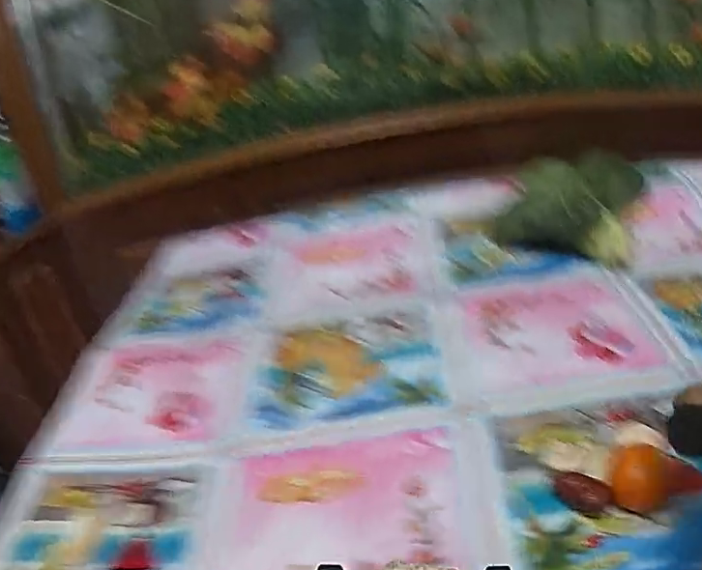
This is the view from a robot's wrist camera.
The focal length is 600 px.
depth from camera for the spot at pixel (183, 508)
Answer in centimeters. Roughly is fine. 31 centimeters
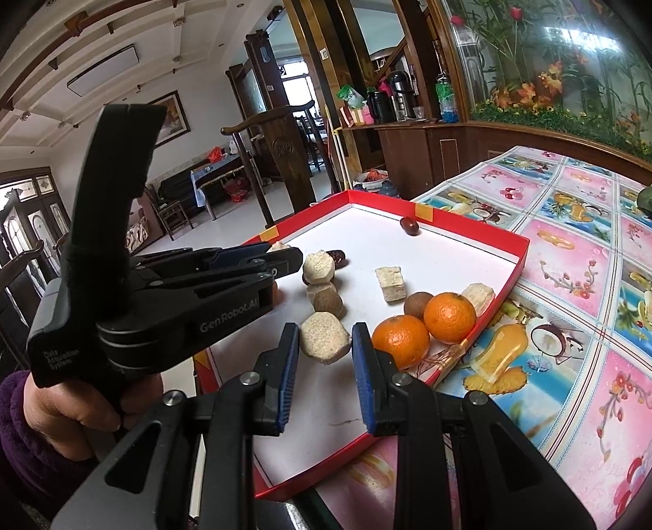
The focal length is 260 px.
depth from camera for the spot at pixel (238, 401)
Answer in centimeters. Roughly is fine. 6 centimeters
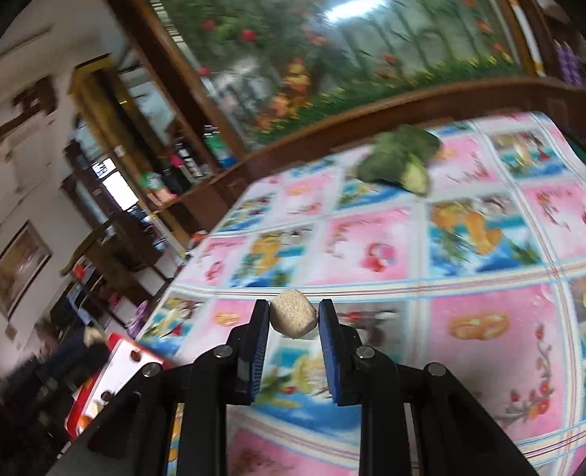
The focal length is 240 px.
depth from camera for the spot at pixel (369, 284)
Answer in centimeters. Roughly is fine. 23 centimeters
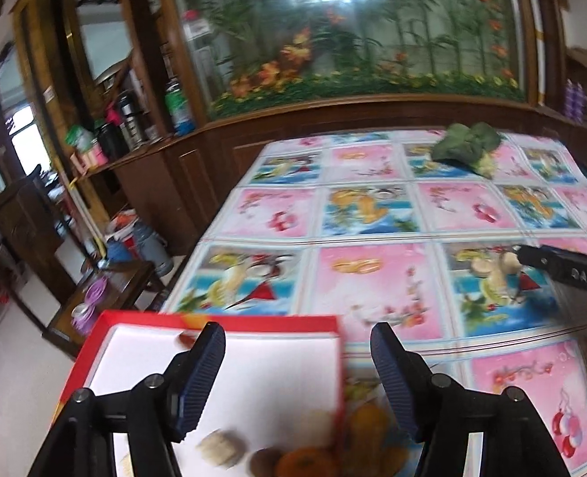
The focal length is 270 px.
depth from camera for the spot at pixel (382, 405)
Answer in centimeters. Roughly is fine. 17 centimeters
